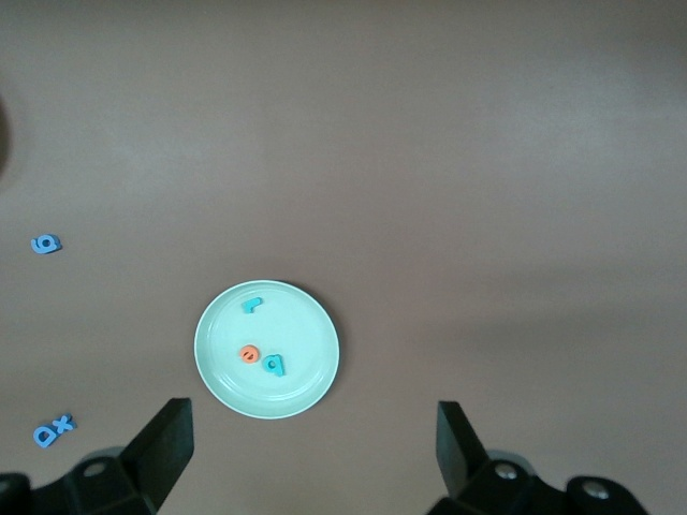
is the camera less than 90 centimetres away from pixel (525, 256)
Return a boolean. True
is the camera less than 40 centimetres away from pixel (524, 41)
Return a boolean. False
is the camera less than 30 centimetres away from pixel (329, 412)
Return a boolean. False
